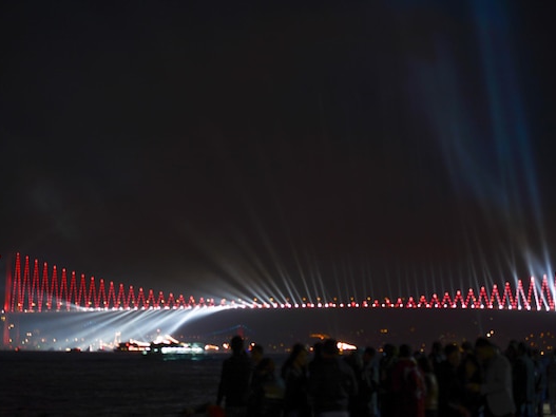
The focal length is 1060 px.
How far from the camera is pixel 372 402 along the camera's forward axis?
1511 centimetres

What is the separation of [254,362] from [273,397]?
815 millimetres

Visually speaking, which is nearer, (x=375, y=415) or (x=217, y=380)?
(x=375, y=415)

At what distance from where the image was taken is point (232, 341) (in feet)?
40.3

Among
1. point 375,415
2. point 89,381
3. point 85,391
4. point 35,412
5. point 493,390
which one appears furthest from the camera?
point 89,381

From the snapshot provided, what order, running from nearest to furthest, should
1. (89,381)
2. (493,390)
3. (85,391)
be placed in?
(493,390) < (85,391) < (89,381)

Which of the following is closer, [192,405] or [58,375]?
[192,405]

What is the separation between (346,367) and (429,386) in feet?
5.99

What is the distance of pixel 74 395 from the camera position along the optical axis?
46603mm

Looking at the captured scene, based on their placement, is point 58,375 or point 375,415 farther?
point 58,375

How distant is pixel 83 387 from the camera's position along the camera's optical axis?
5517 cm

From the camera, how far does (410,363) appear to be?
1156 cm

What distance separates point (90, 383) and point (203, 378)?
12.2 m

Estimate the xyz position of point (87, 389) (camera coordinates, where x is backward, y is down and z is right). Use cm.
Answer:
(-5361, 910, -963)

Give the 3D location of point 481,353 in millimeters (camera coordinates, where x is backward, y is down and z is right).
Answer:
(-11287, 1538, 2166)

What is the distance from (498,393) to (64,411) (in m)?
25.6

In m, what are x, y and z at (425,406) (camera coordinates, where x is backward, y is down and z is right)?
(-12.09, 2.26, 1.68)

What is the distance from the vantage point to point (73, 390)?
52483 mm

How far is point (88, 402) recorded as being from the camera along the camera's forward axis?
1565 inches

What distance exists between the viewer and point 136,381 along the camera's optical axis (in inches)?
2526

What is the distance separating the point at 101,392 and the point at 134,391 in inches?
66.3

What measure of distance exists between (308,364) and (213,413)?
2.09 meters

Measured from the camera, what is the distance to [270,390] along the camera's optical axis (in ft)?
38.0
